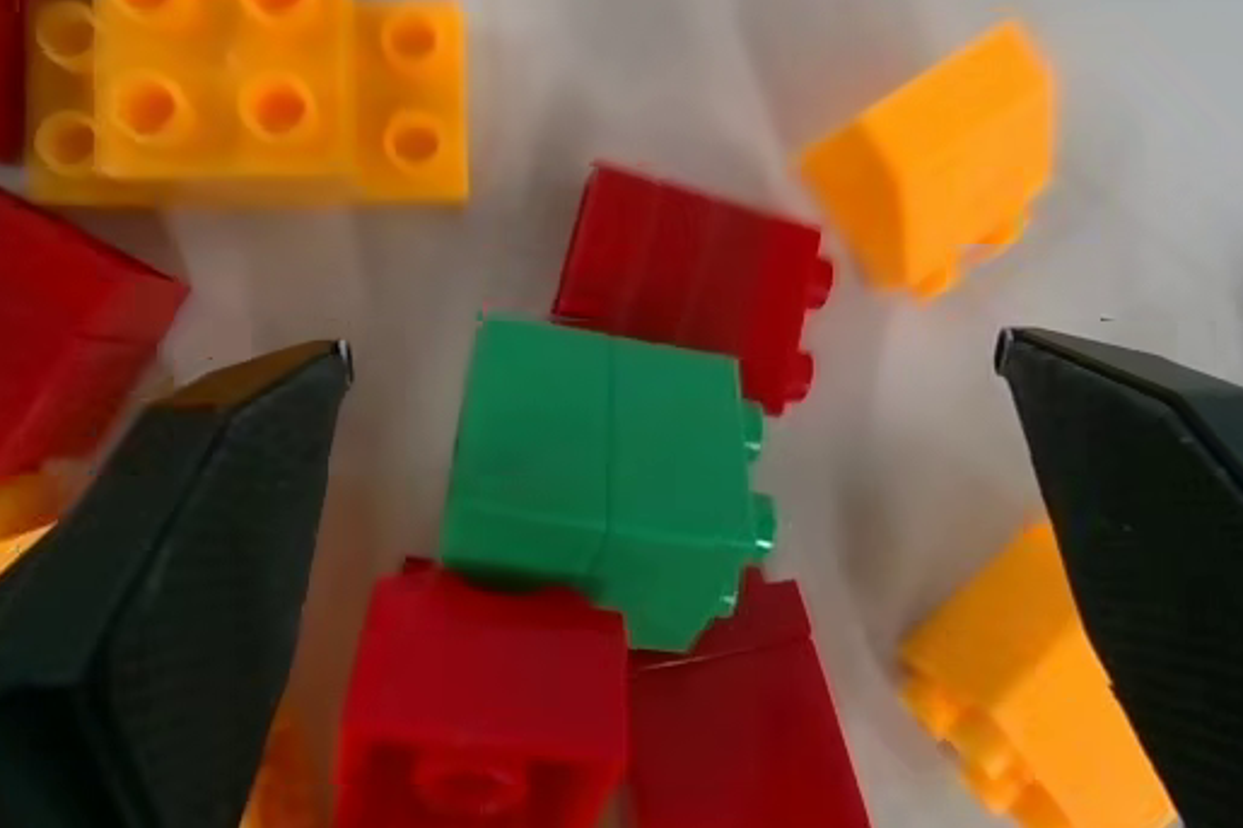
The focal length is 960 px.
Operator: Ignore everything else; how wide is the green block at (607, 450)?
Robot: About 3.7 cm.
